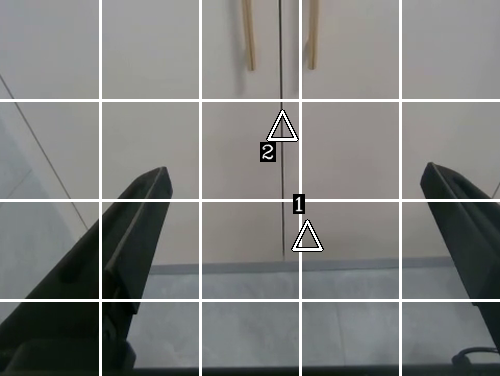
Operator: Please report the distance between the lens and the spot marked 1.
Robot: It's about 0.684 m away.
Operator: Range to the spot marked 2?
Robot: Roughly 0.521 m from the viewpoint.
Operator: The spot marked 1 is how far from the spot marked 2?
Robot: Roughly 0.261 m in a straight line.
